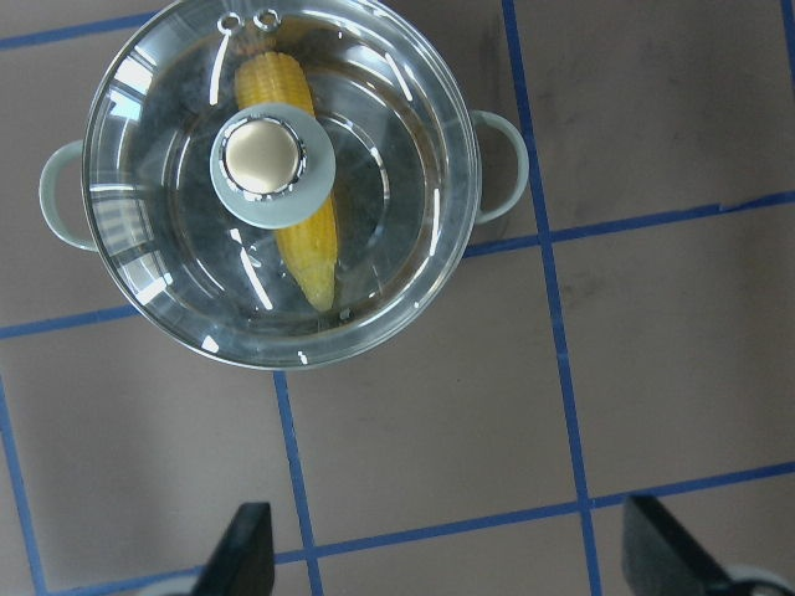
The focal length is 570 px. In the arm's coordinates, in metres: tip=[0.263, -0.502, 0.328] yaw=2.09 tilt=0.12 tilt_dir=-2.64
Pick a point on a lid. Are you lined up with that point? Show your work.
Lid: pixel (299, 77)
Spot straight below the gripper: (415, 377)
Error right in the image ≈ -0.077 m
Error up in the image ≈ 0.213 m
Image right, in the arm's axes = (cos(yaw), sin(yaw)) = (cos(2.09), sin(2.09)) = (-0.496, 0.868)
Image up, in the arm's axes = (-sin(yaw), cos(yaw)) = (-0.868, -0.496)
Move = error right · image right + error up · image up = -0.077 · (-0.496, 0.868) + 0.213 · (-0.868, -0.496) = (-0.147, -0.172) m
Target = tip + move = (0.263, -0.502) + (-0.147, -0.172) = (0.116, -0.674) m
Distance to move = √((-0.147)² + (-0.172)²) = 0.226 m
Lined up (within 0.02 m)? 0.226 ≥ 0.02, so no
